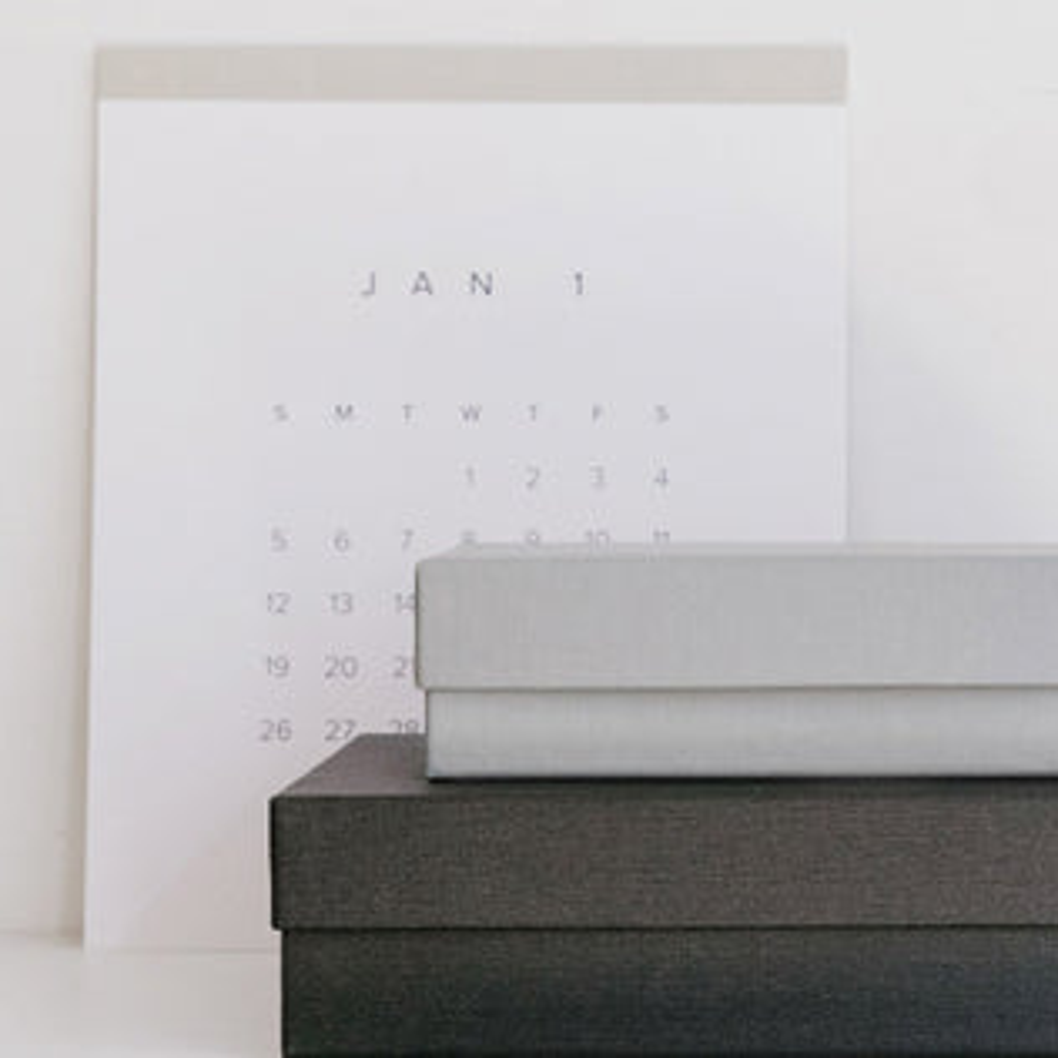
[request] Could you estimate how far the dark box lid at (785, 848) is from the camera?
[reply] The dark box lid at (785, 848) sits about 1103 mm away.
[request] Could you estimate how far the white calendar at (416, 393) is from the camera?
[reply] The white calendar at (416, 393) sits about 1353 mm away.
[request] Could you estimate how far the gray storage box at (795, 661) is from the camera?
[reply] The gray storage box at (795, 661) sits about 1123 mm away.
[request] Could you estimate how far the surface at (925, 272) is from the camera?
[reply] The surface at (925, 272) sits about 1365 mm away.
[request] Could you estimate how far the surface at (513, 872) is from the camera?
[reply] The surface at (513, 872) sits about 1104 mm away.
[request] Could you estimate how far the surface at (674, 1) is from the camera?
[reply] The surface at (674, 1) sits about 1363 mm away.
